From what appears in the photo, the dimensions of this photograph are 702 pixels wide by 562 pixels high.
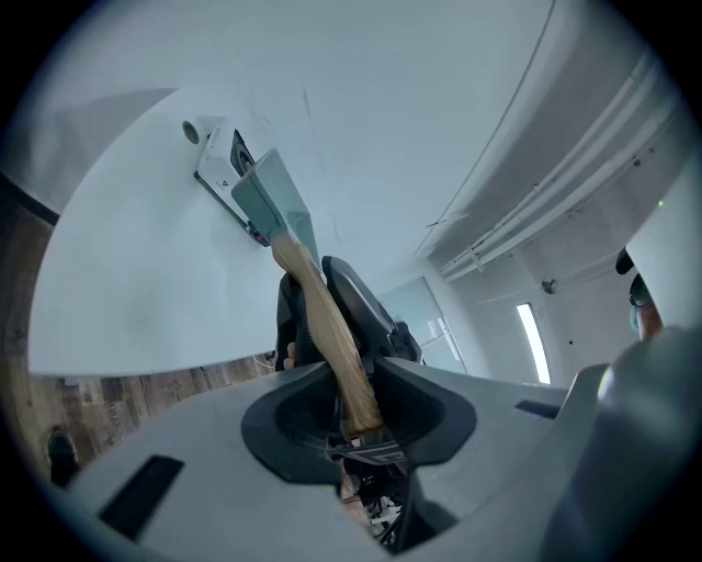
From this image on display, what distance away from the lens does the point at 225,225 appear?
0.346 meters

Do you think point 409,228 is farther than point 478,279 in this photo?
No

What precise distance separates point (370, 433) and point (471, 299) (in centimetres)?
344.1

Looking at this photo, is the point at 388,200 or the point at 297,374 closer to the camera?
the point at 297,374

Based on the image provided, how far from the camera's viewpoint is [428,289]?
2873mm

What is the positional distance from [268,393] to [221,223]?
0.431 meters

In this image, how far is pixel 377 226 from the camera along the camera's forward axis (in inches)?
50.57

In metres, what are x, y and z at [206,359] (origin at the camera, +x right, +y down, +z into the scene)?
(-0.211, 0.113, 0.181)

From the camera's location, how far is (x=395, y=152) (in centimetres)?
67.2

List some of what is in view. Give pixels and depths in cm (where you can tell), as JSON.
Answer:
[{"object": "pan", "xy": [275, 199]}, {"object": "handle", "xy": [330, 330], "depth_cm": 10.3}]

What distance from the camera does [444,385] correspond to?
65 mm

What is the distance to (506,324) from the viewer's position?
239.0 cm

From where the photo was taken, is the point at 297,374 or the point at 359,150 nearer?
the point at 297,374

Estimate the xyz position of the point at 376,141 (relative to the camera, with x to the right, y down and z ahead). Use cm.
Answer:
(10.1, -60.2, 58.7)

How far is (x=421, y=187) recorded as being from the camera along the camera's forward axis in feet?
3.276

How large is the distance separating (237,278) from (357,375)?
380 mm

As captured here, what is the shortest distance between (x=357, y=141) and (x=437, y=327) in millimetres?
3002

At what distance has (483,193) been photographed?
1362 millimetres
